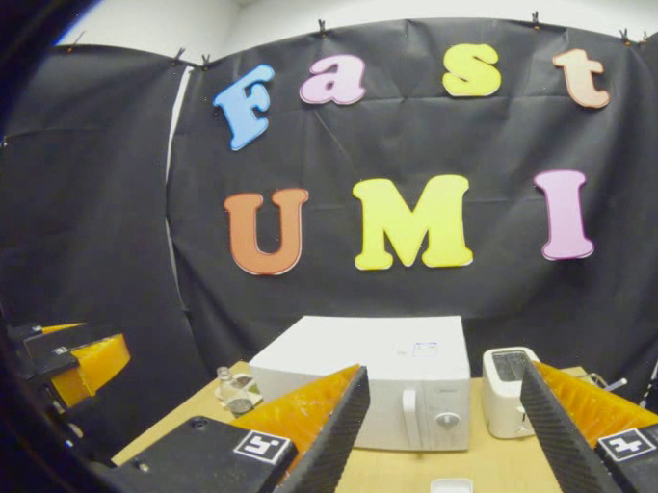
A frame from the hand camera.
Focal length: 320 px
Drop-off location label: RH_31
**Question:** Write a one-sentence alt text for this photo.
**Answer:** Gripper fingers with orange parts reach toward a table with white kitchen appliances, in front of a black curtain with colorful letters.

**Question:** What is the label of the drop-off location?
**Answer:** RH_31

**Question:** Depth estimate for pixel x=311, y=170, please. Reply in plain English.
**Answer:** Maybe 0.934 metres.

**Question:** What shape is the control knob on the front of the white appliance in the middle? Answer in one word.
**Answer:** Round

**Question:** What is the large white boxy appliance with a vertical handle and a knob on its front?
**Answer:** A microwave

